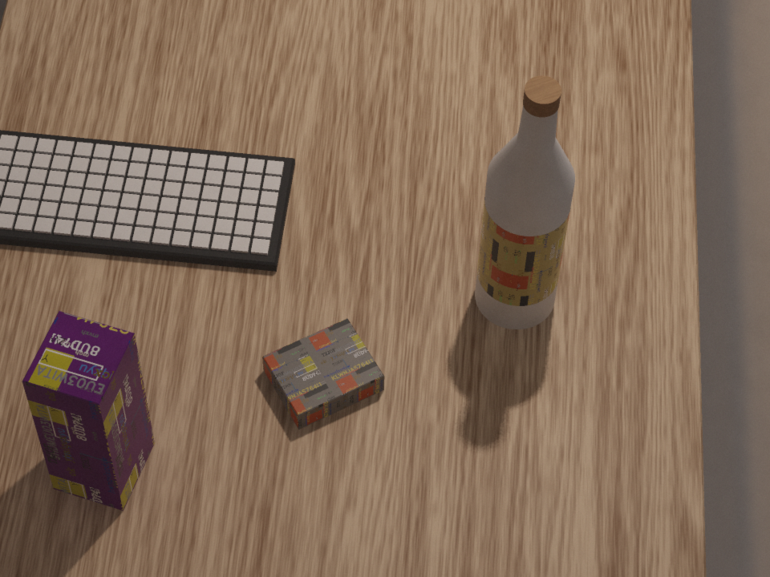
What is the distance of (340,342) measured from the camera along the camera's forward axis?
1.65 m

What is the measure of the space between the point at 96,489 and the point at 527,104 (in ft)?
1.63

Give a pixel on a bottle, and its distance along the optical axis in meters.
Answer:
(525,215), 1.543 meters

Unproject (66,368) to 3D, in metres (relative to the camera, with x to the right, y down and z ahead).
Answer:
(-0.254, 0.064, 1.444)

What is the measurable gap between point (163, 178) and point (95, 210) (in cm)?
7.4

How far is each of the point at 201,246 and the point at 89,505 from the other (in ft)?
0.92

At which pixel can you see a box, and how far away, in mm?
(323,373), 1631 mm

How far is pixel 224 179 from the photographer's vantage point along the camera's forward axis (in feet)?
5.80

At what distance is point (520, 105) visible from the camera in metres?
1.84

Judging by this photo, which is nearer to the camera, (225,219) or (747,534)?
(747,534)

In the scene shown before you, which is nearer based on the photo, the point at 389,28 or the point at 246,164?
the point at 246,164

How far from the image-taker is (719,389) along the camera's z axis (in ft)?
5.88

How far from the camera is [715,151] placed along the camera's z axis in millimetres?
1933

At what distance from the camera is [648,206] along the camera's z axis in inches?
69.87

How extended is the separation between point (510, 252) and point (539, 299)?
0.08 meters

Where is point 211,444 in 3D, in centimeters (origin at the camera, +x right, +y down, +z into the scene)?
(-15.5, 14.0, 161.8)

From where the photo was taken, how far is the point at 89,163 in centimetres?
177.5

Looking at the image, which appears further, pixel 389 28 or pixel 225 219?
pixel 389 28

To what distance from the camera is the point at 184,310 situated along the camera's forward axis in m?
1.70
